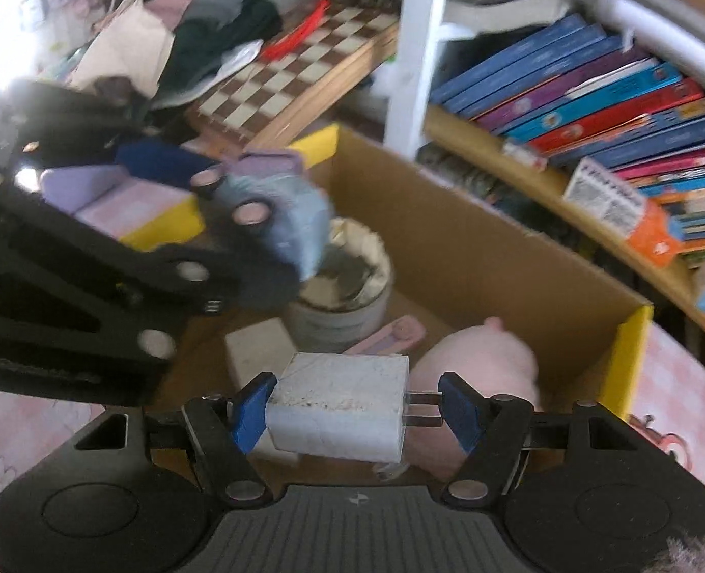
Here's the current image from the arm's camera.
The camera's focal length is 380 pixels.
**Question:** Depth ordering question: the point at (557, 228) in front of the point at (247, 359) relative to the camera? Reply YES or NO.
**Answer:** NO.

**Question:** Depth ordering question: the point at (624, 402) in front of the point at (569, 40) relative to the camera? Reply YES or NO.
**Answer:** YES.

**Question:** Say whether the point at (205, 310) sits closer to the lens than the point at (457, 113) does. Reply YES or NO.
**Answer:** YES.

**Question:** Measure the straight-line distance from the point at (557, 228) to the point at (205, 310). Give it in mm. Digits only.
**Answer:** 496

**Question:** Tell me the distance from the viewpoint to the point at (427, 442). Give it in mm. Digits only.
**Answer:** 184

